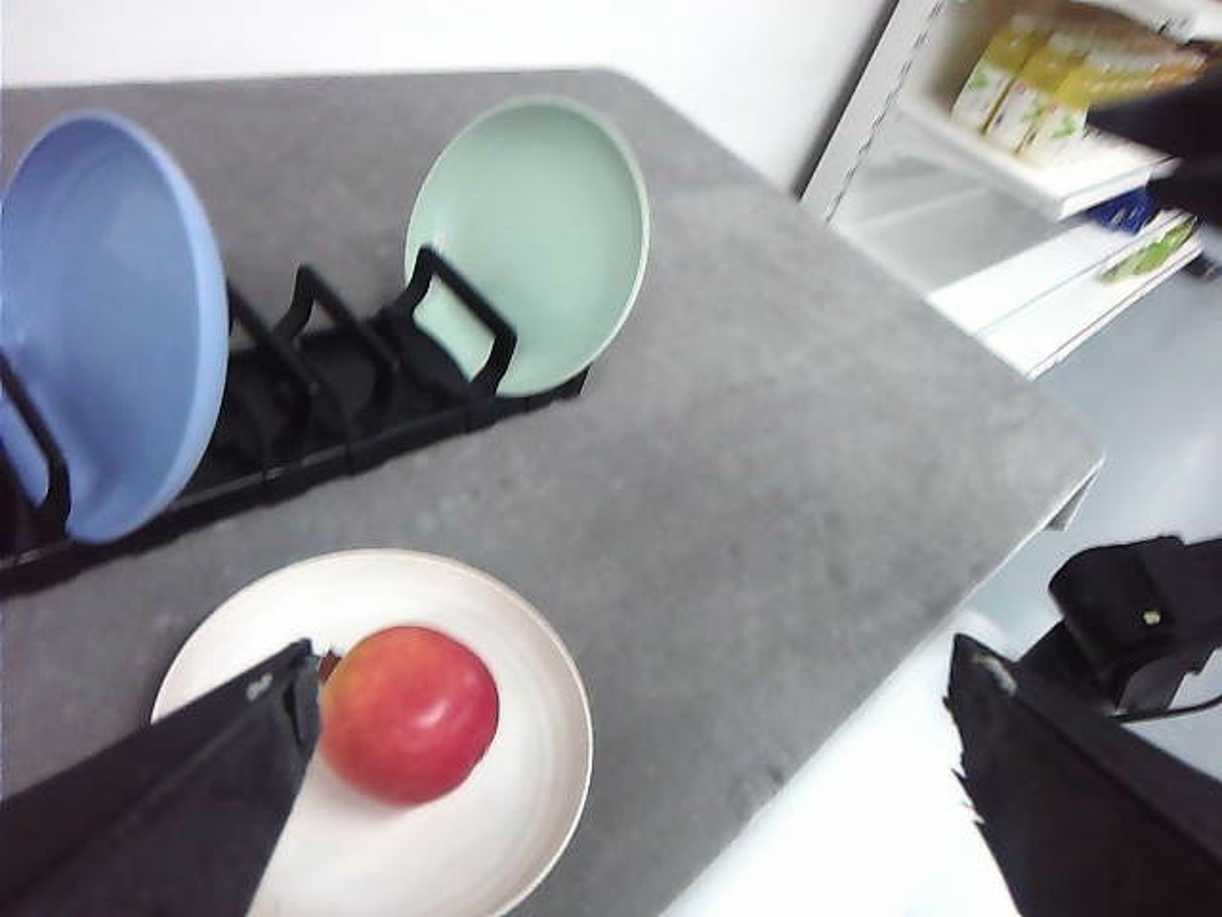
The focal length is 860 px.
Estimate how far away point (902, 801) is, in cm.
51.4
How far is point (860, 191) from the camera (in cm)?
184.2
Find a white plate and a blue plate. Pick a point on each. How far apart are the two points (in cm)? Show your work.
White plate: pixel (464, 854), depth: about 40.5 cm
Blue plate: pixel (111, 304), depth: about 44.8 cm
Offset across the image: about 32.5 cm
Depth offset = 44.8 - 40.5 = 4.3 cm
Total distance = sqrt(offset across the image^2 + depth offset^2) = sqrt(32.5^2 + 4.3^2) = 32.8 cm
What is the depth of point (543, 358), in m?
0.598
